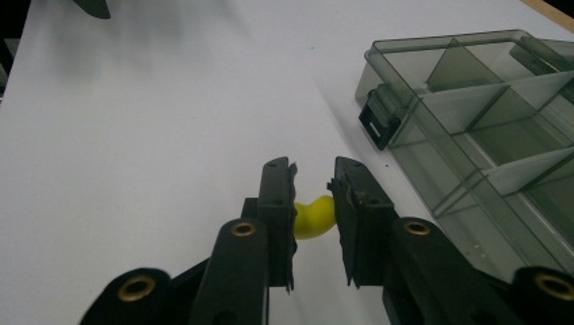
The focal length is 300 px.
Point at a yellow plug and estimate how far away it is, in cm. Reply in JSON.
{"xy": [316, 220], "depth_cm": 9.0}
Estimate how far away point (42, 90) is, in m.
0.180
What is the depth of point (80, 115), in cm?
17.1
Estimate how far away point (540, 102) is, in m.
0.200
